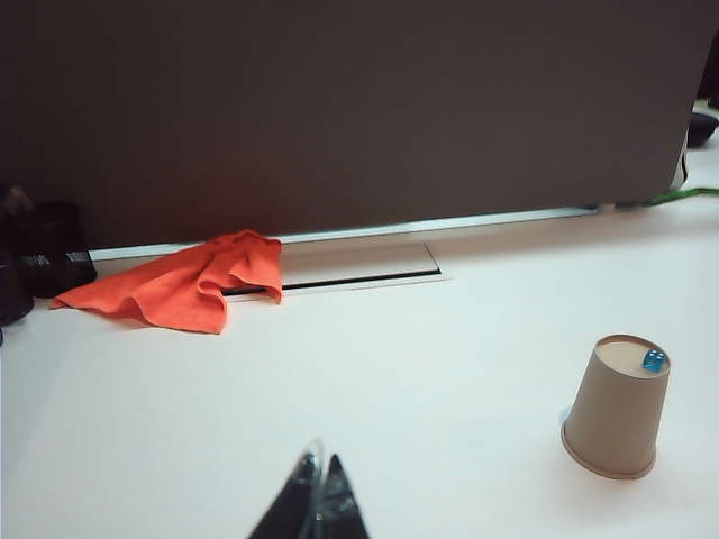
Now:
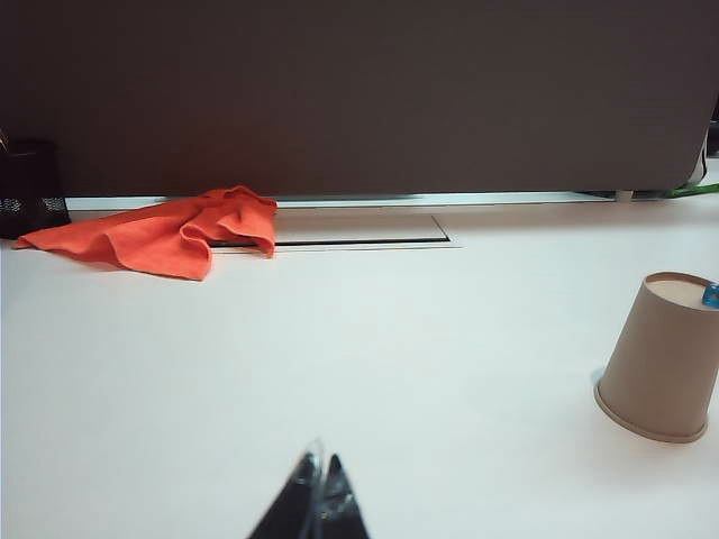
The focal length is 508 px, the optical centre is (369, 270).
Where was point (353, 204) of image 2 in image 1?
[351, 235]
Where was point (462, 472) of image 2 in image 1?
[444, 517]
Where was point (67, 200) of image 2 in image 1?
[91, 253]
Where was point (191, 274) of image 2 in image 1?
[210, 328]
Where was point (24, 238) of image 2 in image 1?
[58, 299]
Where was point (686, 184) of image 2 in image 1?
[667, 191]
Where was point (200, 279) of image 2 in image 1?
[218, 332]
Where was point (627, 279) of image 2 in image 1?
[602, 305]
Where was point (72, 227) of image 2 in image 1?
[99, 284]
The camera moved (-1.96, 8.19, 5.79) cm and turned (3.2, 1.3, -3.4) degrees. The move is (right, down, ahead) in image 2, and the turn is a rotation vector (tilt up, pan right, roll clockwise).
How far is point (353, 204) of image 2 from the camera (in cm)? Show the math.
In image 1: (351, 235)
Lens distortion: small
Without the rotation = (351, 235) rotated by (-3.2, -1.3, 3.4) degrees = (341, 262)
Shift in y = 262 - 204 = 58 px
Pixels from centre = 262 - 270 = -8 px
Depth = (focal length * move down - pixels from centre * move ahead) / shift = (508 * 8.19 - (-8) * 5.79) / 58 = (4160.52 - (-46.32)) / 58 = 4206.84 / 58 = 72.5 cm
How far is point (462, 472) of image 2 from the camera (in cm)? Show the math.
In image 1: (444, 517)
Lens distortion: small
Without the rotation = (444, 517) rotated by (-3.2, -1.3, 3.4) degrees = (418, 556)
Shift in y = 556 - 472 = 84 px
Pixels from centre = 556 - 270 = 286 px
Depth = (focal length * move down - pixels from centre * move ahead) / shift = (508 * 8.19 - 286 * 5.79) / 84 = (4160.52 - 1655.94) / 84 = 2504.58 / 84 = 29.8 cm
